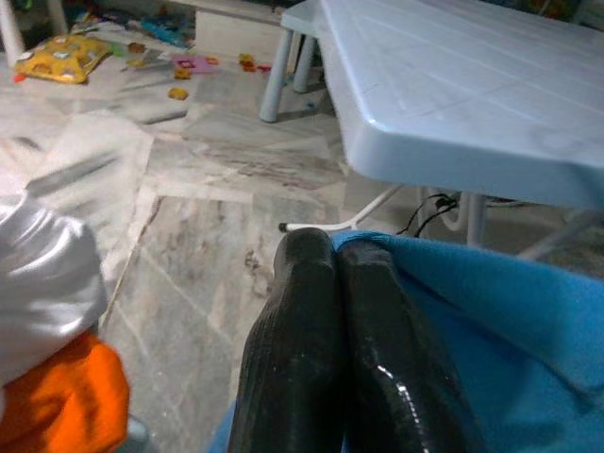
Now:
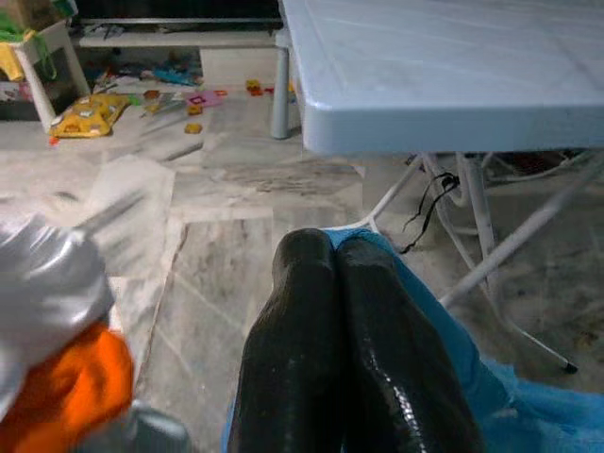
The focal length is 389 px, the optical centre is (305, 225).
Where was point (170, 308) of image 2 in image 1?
[133, 284]
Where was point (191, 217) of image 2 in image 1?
[165, 190]
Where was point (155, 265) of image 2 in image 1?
[121, 236]
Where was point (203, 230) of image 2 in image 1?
[177, 206]
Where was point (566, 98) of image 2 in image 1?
out of view
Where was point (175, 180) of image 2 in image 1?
[152, 147]
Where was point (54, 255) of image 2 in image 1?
[47, 248]
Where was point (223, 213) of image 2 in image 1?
[200, 191]
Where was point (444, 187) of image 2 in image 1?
[438, 208]
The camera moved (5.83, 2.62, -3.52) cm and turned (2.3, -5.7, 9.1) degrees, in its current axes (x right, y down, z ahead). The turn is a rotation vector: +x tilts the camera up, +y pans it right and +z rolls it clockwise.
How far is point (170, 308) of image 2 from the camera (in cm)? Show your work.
Match in image 1: (133, 284)
Lens distortion: small
With the camera's turn undone = (133, 284) rotated by (-2.3, 5.7, -9.1) degrees = (188, 320)
Disparity in x = 188 - 170 = 18 px
Pixels from centre = 188 - 305 = -117 px
Depth = (focal length * move right - pixels from centre * move ahead) / disparity = (389 * 5.83 - (-117) * (-3.52)) / 18 = (2267.87 - 411.84) / 18 = 1856.03 / 18 = 103.1 cm
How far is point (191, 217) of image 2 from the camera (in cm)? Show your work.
Match in image 1: (165, 190)
Lens distortion: small
With the camera's turn undone = (165, 190) rotated by (-2.3, 5.7, -9.1) degrees = (205, 225)
Disparity in x = 205 - 191 = 14 px
Pixels from centre = 205 - 305 = -100 px
Depth = (focal length * move right - pixels from centre * move ahead) / disparity = (389 * 5.83 - (-100) * (-3.52)) / 14 = (2267.87 - 352) / 14 = 1915.87 / 14 = 136.8 cm
